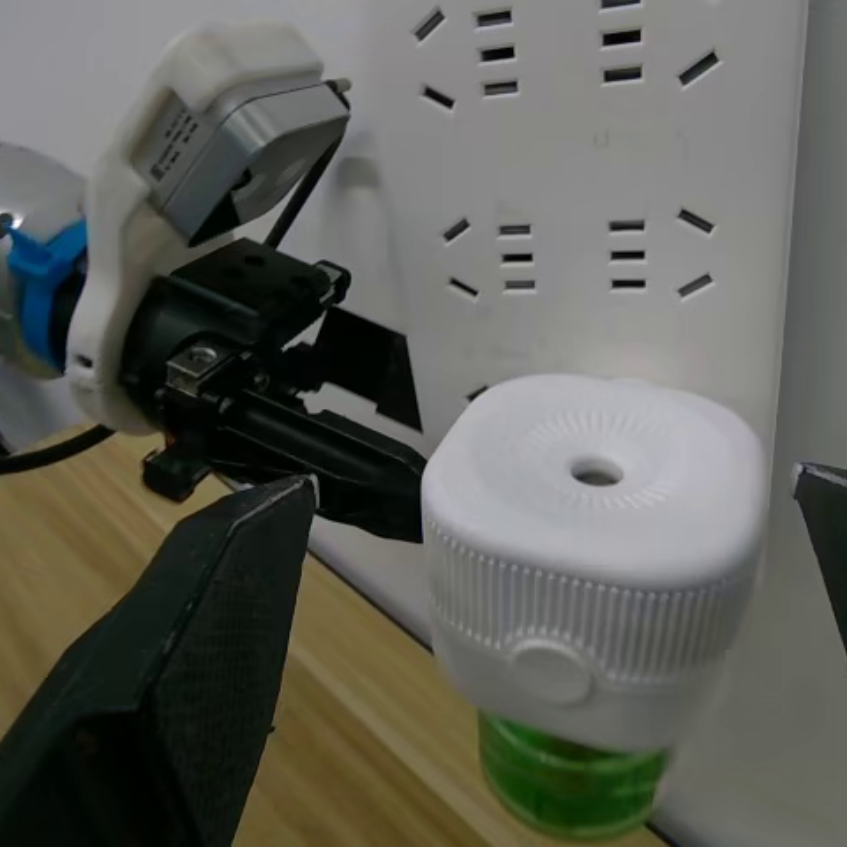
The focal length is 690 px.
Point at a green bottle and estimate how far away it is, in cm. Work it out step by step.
Location: (570, 787)
Edges: (481, 765), (652, 804)
Apparent size = sqrt((652 - 481)^2 + (804 - 765)^2) = 175 px
Actual size: about 3.4 cm
Depth = focal length * actual size / apparent size = 690 * 3.4 / 175 = 13.4 cm
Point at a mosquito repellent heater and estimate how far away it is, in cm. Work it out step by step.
Location: (592, 530)
Edges: (430, 581), (737, 629)
Apparent size = sqrt((737 - 430)^2 + (629 - 581)^2) = 311 px
Actual size: about 4.8 cm
Depth = focal length * actual size / apparent size = 690 * 4.8 / 311 = 10.6 cm
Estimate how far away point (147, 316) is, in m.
0.179
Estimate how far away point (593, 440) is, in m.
0.123
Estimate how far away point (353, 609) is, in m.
0.443
